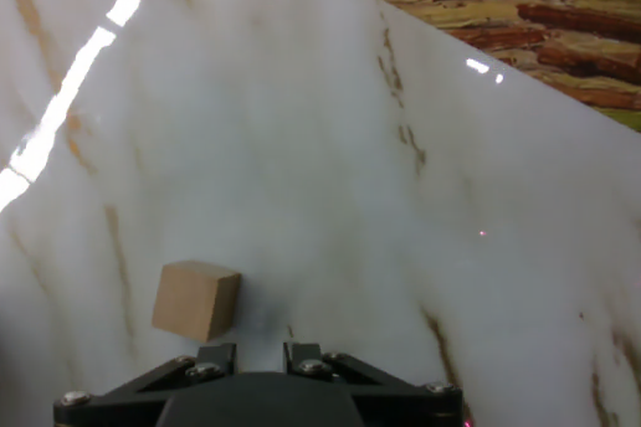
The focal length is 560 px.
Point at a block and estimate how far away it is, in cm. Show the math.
Position in the image: (199, 284)
Endpoints: (158, 293), (234, 308)
Span in the image = √((234 - 158)² + (308 - 293)²) = 77 px
Actual span ≈ 3.9 cm
Distance = focal length × actual span / span in the image = 560 × 3.9 / 77 = 28.4 cm
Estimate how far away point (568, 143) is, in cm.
25.0
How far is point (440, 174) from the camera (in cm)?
26.4
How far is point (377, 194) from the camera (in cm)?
27.2
